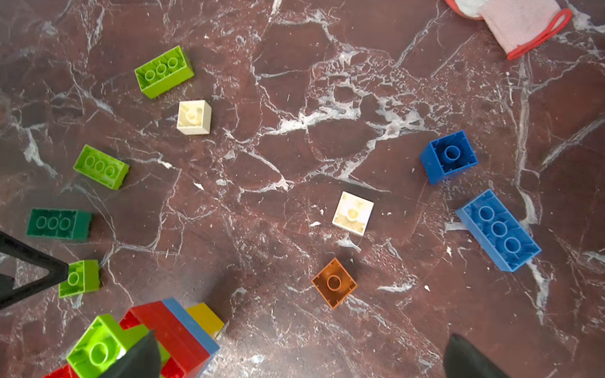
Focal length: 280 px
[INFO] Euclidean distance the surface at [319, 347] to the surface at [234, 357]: 8.8 centimetres
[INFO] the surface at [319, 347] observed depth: 28.4 centimetres
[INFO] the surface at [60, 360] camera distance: 31.8 centimetres
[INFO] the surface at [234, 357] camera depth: 29.3 centimetres
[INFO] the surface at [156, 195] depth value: 34.1 centimetres
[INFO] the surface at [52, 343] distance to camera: 32.3 centimetres
